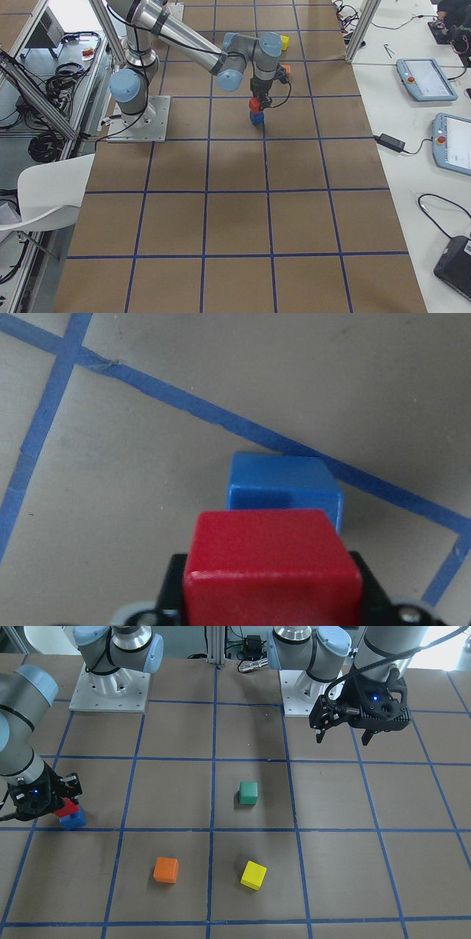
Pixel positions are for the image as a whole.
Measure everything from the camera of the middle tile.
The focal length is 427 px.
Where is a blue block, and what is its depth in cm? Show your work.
Pixel: (281, 487)
Edge pixels: (229, 473), (344, 499)
Apparent size = √((344 − 229)² + (499 − 473)²) = 118 px
Physical size ≈ 5.1 cm
Distance = focal length × physical size / apparent size = 427 × 5.1 / 118 = 18.5 cm
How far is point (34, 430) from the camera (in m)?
0.227
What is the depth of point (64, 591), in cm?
24.6
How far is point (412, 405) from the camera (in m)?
0.218
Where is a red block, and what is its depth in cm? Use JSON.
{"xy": [273, 575], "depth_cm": 12.4}
